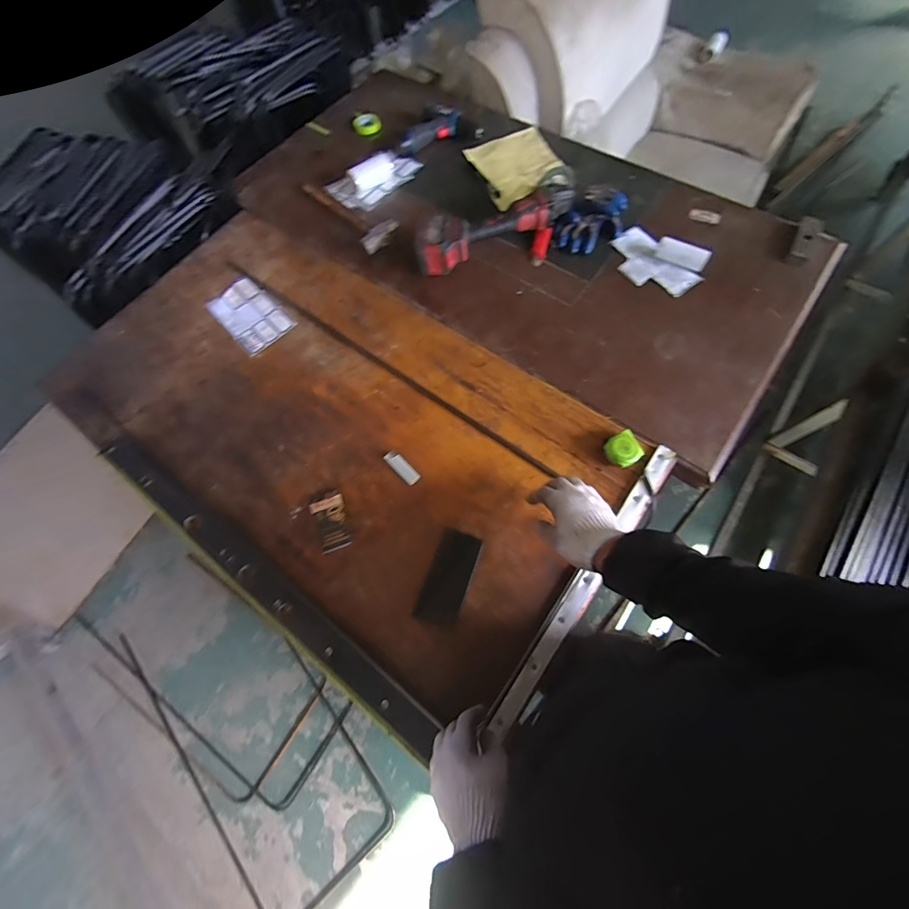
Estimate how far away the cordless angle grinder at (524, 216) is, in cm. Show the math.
Edge pixels: (417, 258), (574, 197)
Real size parallel to the image plane ≈ 37.7 cm
Size in pixels = √((574 − 417)² + (258 − 197)²) = 168 px
Focal length ≈ 390 px
Depth = focal length × real size / size in pixels = 390 × 37.7 / 168 = 87.5 cm
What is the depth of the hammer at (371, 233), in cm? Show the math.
Edge pixels: (302, 187), (397, 228)
Real size parallel to the image plane ≈ 25.3 cm
Size in pixels = √((397 − 302)² + (228 − 187)²) = 103 px
Depth = focal length × real size / size in pixels = 390 × 25.3 / 103 = 95.8 cm
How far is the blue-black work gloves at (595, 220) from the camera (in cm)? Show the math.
Edge pixels: (554, 246), (625, 195)
Real size parallel to the image plane ≈ 20.1 cm
Size in pixels = √((625 − 554)² + (246 − 195)²) = 87 px
Depth = focal length × real size / size in pixels = 390 × 20.1 / 87 = 90.1 cm
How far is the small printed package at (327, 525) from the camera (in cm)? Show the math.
Edge pixels: (322, 494), (341, 548)
Real size parallel to the image plane ≈ 10.2 cm
Size in pixels = √((341 − 322)² + (548 − 494)²) = 57 px
Depth = focal length × real size / size in pixels = 390 × 10.2 / 57 = 69.8 cm
